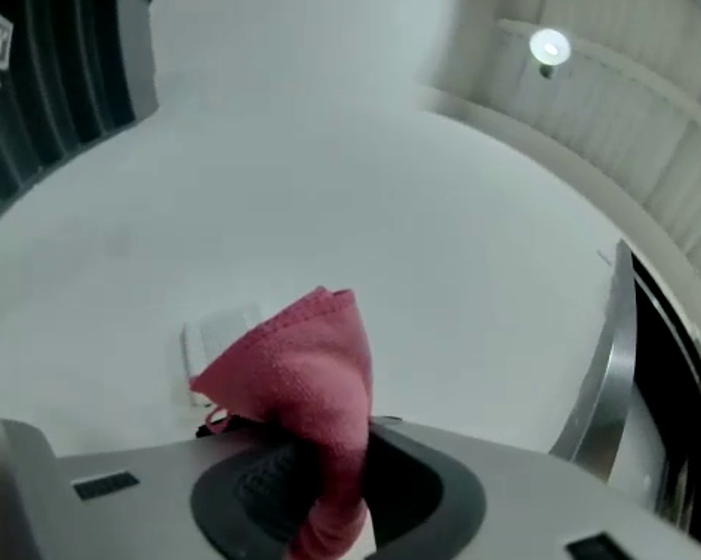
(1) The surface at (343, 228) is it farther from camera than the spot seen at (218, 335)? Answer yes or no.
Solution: yes
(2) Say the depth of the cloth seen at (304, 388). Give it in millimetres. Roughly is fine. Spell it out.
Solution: seventy-four millimetres
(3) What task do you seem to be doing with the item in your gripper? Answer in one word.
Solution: Wiping
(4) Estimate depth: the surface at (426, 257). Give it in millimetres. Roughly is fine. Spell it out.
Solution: two hundred ninety-two millimetres
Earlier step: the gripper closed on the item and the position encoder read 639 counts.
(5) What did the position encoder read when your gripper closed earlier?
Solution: The position encoder read 639 counts.
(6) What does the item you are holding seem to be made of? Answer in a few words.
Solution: Soft, fuzzy fabric
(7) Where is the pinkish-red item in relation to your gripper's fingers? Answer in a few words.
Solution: Held between the fingers
